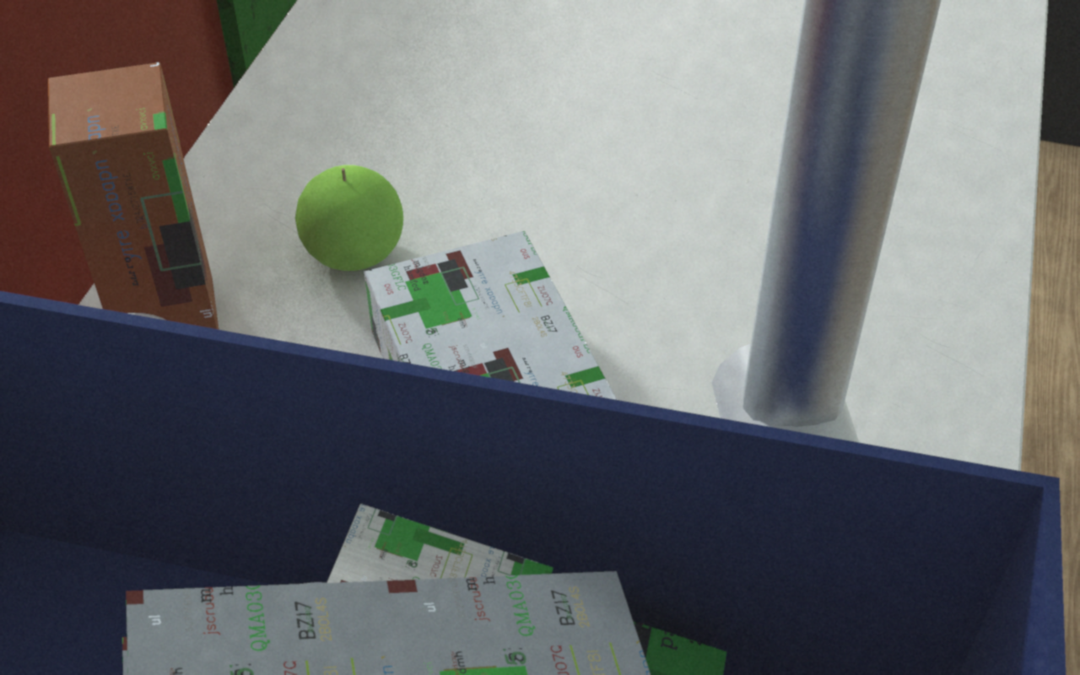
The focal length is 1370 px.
Input: What's the range from the camera to the box at x=131, y=193? Answer in a sentence.
Output: Measured from the camera, the box at x=131, y=193 is 84.7 cm away.
Input: Point x=488, y=86 is how far from the camera? Answer in a sentence.
Output: Looking through the camera, point x=488, y=86 is about 116.5 cm away.
Input: I'm wondering how far the box at x=131, y=193 is from point x=418, y=513. Answer in a sentence.
Output: distance from point x=418, y=513 to the box at x=131, y=193 is roughly 28.6 cm
Input: Distance of point x=561, y=431 from the lens? Answer in a sentence.
Output: The distance from the camera to point x=561, y=431 is 65.5 cm.
